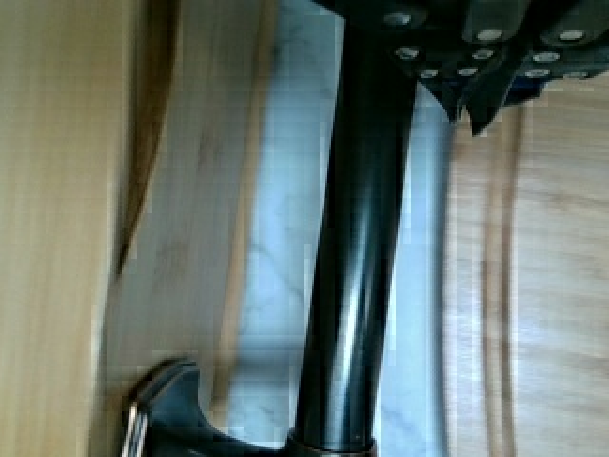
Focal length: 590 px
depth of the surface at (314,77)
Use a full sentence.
The surface at (314,77) is at a depth of 23.2 cm.
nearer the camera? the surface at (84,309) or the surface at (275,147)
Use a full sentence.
Between the surface at (84,309) and the surface at (275,147), the one more in the foreground is the surface at (84,309).
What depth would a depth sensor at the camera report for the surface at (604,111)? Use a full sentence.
From where the picture was taken, the surface at (604,111) is about 20.9 cm away.
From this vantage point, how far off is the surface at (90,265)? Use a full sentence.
The distance from the camera to the surface at (90,265) is 12.1 cm.
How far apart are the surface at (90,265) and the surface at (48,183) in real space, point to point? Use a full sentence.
The real-world distance between the surface at (90,265) and the surface at (48,183) is approximately 1.8 cm.
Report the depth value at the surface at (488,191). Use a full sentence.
The camera sees the surface at (488,191) at a depth of 21.6 cm.
